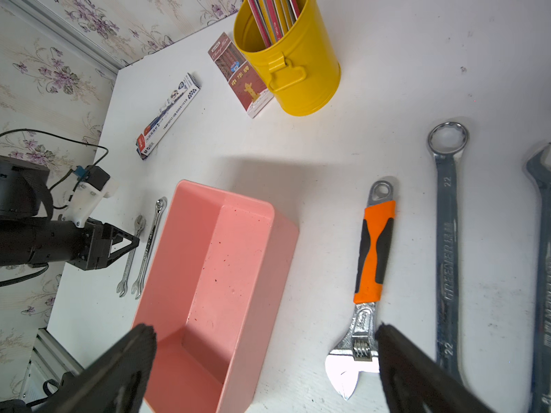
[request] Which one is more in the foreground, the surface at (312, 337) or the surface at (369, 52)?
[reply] The surface at (312, 337).
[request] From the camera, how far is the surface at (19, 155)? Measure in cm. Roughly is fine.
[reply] About 53 centimetres.
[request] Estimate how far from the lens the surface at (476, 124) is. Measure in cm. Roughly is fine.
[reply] About 24 centimetres.
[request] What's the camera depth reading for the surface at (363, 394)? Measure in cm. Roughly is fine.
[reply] About 23 centimetres.
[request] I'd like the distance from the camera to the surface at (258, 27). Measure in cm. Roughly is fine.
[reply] About 28 centimetres.
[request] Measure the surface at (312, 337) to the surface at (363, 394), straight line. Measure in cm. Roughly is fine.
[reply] About 6 centimetres.
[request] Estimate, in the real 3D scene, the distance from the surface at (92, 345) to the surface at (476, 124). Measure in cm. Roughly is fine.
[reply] About 68 centimetres.
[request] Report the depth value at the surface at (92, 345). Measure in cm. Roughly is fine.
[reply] About 43 centimetres.
